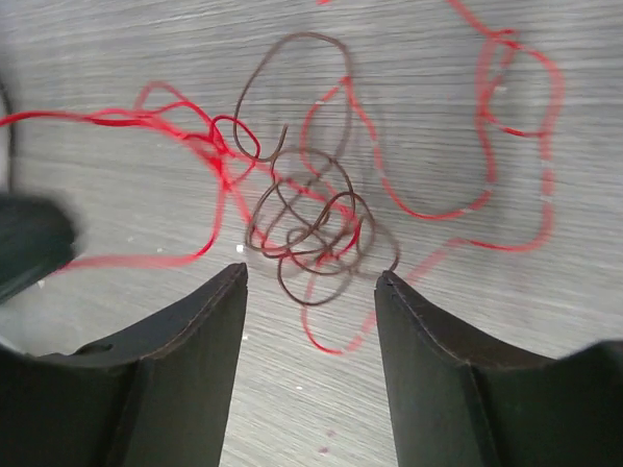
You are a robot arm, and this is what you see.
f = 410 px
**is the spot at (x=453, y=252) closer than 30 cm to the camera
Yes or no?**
Yes

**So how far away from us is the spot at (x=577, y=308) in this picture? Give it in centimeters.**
Approximately 17.1 cm.

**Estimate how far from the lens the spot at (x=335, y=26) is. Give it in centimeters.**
20.2 cm, roughly.

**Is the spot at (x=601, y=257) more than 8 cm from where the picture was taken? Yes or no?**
Yes

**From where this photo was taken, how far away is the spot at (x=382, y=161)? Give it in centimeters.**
Close to 20.3 cm.

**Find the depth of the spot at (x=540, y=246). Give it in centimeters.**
Maybe 17.4 cm.

